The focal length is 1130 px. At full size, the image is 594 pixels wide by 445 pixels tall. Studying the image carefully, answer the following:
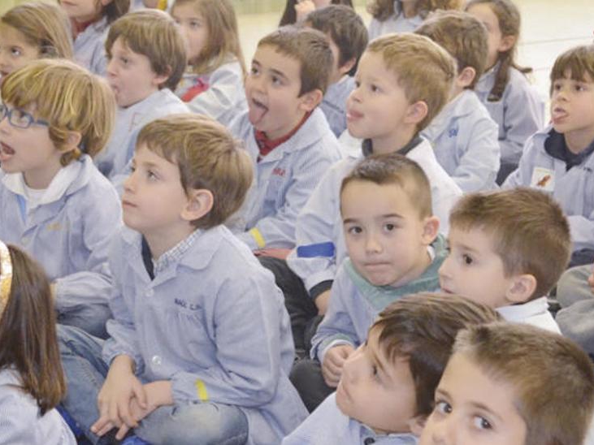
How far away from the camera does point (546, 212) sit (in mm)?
2342

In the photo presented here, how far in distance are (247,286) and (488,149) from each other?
154 cm

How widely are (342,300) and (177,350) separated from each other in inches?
15.1

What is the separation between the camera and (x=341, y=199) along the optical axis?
2.48 meters

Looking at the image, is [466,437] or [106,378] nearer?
[466,437]

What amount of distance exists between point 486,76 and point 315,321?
1.79 meters

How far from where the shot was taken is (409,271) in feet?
8.09

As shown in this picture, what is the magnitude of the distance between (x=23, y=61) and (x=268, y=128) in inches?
40.5

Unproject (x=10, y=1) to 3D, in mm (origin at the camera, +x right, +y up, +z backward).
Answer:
(-1963, 1520, -7809)

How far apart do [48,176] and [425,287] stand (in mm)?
1060

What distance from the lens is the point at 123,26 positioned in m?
3.84

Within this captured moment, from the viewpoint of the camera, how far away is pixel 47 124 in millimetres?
2879

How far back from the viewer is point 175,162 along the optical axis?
8.11 feet

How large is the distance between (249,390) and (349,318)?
0.31 meters

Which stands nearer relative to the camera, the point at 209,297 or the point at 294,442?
the point at 294,442

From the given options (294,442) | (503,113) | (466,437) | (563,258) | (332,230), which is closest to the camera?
(466,437)

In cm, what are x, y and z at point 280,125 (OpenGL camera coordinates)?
(-5, 30, -346)

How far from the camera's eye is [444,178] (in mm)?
2937

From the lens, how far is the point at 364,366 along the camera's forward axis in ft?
5.99

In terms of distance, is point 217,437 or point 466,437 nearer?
point 466,437

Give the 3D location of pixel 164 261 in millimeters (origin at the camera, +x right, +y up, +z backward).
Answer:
(-287, -85, -2459)

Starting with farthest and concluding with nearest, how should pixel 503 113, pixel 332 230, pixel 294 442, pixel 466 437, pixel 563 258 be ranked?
pixel 503 113 → pixel 332 230 → pixel 563 258 → pixel 294 442 → pixel 466 437

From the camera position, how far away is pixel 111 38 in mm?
3853
